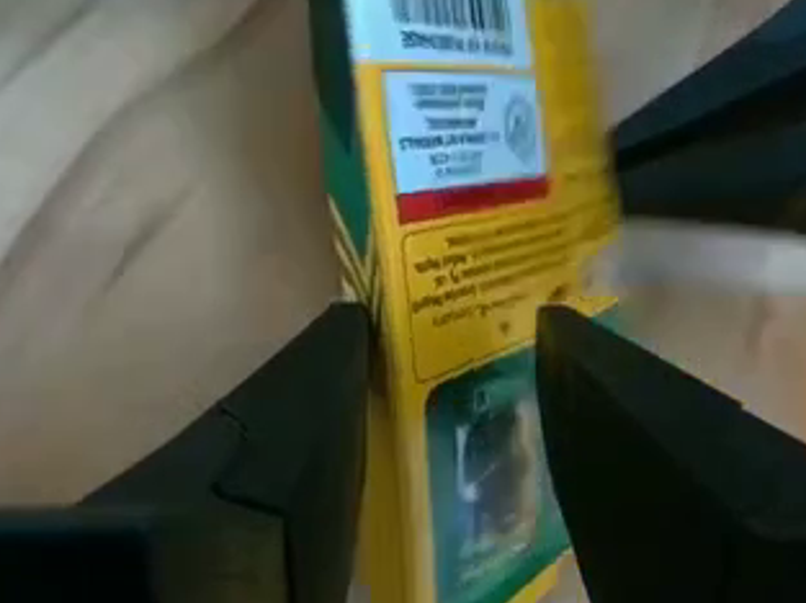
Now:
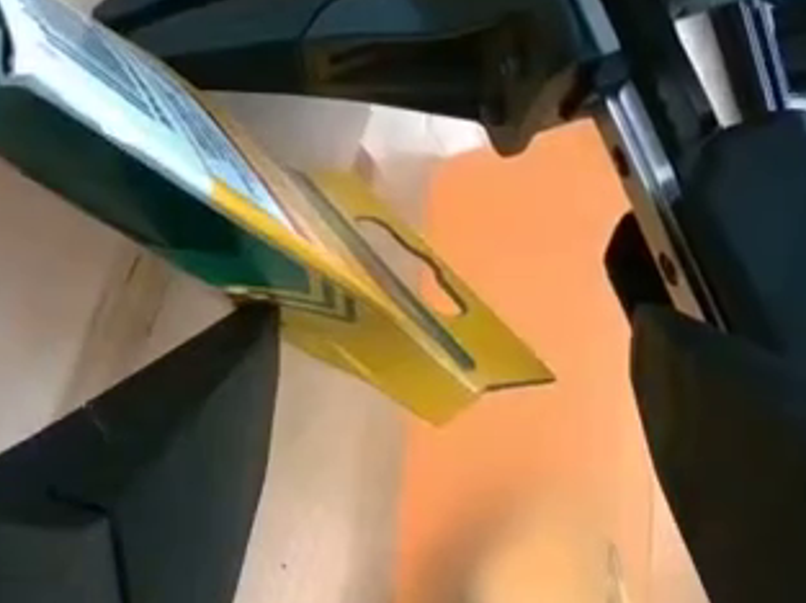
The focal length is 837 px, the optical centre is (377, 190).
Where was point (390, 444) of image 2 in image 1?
hidden
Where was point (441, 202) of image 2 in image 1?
[787, 329]
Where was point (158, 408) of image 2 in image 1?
on the gripper
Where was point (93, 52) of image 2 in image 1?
moved
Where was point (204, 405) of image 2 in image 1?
on the gripper
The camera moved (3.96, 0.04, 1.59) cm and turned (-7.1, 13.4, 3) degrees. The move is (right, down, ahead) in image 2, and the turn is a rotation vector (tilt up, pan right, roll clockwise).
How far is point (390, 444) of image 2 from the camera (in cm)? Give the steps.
Same point in image 1: hidden, so can't triangulate
Estimated depth: about 21.5 cm
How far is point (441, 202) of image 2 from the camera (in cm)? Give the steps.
Same point in image 1: (787, 329)
Lens distortion: small
Corrected for the turn = (787, 329) rotated by (7.1, -13.4, -3) degrees = (566, 202)
Parallax in x = 566 - 441 = 125 px
Pixels from centre = 566 - 377 = 189 px
Depth = (focal length * move right - pixels from centre * move ahead) / parallax = (837 * 3.96 - 189 * 1.59) / 125 = (3314.52 - 300.51) / 125 = 3014.01 / 125 = 24.1 cm
